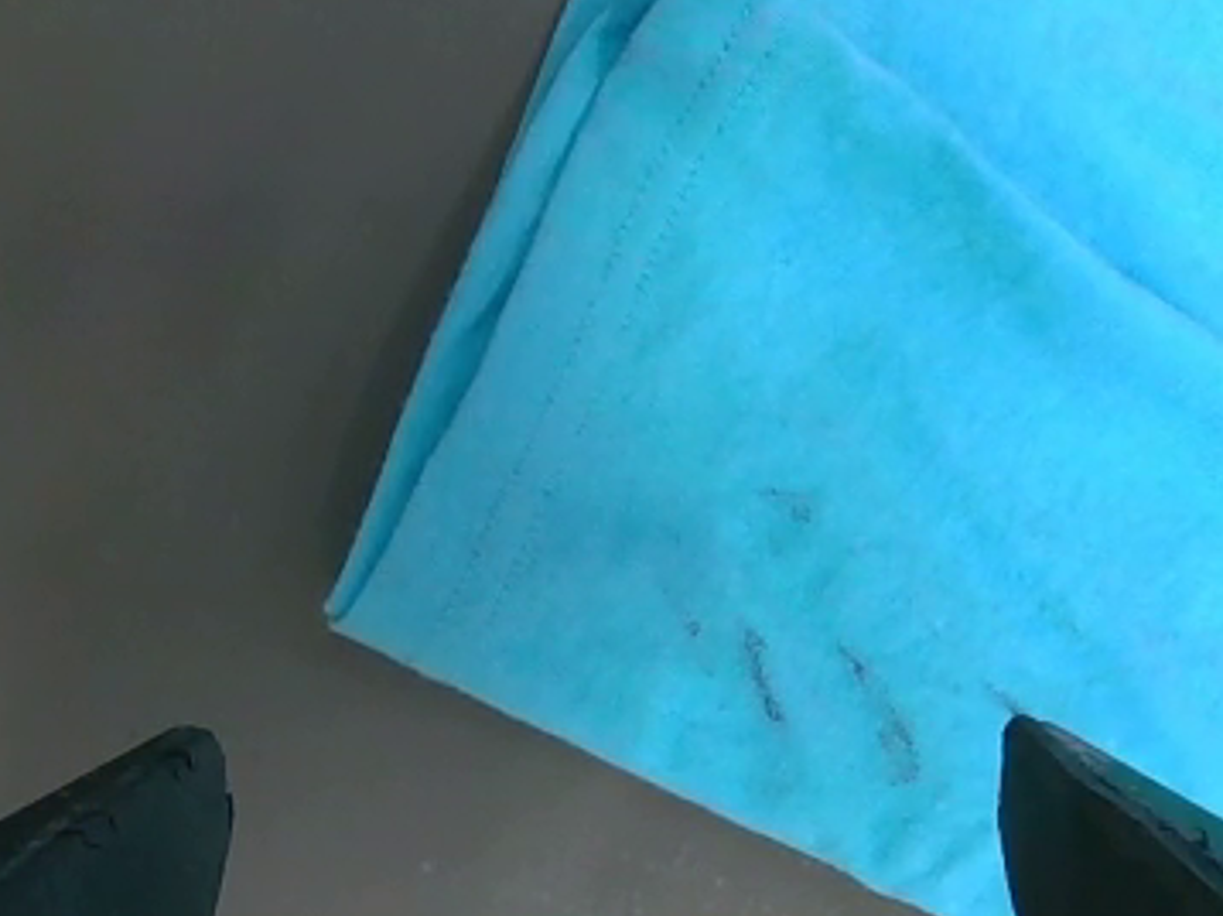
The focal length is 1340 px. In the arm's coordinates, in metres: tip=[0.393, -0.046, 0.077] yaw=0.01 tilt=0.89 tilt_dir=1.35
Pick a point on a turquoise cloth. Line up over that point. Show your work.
Turquoise cloth: at (1070, 268)
Spot straight below the gripper: (515, 712)
Gap right in the picture ≈ 0.088 m
Gap up in the picture ≈ 0.068 m
Picture right, in the arm's axes = (cos(yaw), sin(yaw)) = (cos(0.01), sin(0.01)) = (1.000, 0.010)
Picture up, in the arm's axes = (-sin(yaw), cos(yaw)) = (-0.010, 1.000)
Move = gap right × picture right + gap up × picture up = 0.088 × (1.000, 0.010) + 0.068 × (-0.010, 1.000) = (0.087, 0.069) m
Goal = tip + move = (0.393, -0.046) + (0.087, 0.069) = (0.480, 0.023) m
Distance to move = √(0.087² + 0.069²) = 0.111 m
Lined up before moving (within 0.02 m)? 0.111 ≥ 0.02, so no
